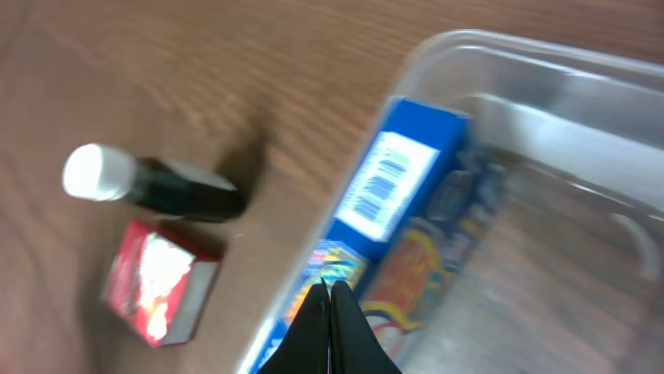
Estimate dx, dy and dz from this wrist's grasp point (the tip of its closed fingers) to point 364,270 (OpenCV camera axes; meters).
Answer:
(0.012, -0.008, 0.013)

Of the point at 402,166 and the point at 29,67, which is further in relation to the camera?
the point at 29,67

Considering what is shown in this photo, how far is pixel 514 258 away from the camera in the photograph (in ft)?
0.597

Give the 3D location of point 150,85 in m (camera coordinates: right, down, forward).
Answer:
(-0.193, -0.108, 0.362)

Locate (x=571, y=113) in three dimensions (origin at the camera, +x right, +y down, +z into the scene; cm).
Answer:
(8.4, -2.5, 11.6)

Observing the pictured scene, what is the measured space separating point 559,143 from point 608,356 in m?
0.106

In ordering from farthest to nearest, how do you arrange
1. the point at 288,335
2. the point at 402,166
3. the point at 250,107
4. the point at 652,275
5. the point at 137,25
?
the point at 137,25 → the point at 250,107 → the point at 652,275 → the point at 402,166 → the point at 288,335

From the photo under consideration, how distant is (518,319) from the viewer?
176 mm

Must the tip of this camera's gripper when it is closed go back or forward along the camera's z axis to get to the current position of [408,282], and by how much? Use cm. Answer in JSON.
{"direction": "forward", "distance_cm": 3.8}

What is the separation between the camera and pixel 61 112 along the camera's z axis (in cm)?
43.8

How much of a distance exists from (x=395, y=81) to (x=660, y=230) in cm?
16.4

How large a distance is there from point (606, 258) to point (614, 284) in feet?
0.041

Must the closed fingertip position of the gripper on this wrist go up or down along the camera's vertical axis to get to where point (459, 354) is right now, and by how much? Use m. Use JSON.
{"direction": "down", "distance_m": 0.059}

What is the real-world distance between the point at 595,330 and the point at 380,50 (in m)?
0.211

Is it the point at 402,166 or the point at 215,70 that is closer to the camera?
the point at 402,166

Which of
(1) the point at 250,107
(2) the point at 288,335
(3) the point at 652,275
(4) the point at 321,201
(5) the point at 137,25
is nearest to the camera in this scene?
(2) the point at 288,335

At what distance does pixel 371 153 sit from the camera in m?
0.116

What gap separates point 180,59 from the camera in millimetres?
349

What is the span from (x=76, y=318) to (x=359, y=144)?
1.115 ft

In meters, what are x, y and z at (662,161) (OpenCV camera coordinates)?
(0.115, -0.008, 0.115)

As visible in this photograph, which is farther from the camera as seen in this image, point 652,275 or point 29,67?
point 29,67

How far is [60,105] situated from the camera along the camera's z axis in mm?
443

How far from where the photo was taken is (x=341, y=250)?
0.368 ft

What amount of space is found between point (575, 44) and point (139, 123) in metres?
0.383

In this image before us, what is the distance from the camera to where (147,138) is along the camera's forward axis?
1.136ft

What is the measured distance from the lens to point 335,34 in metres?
0.267

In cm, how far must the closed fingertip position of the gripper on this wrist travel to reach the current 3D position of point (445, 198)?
5.9
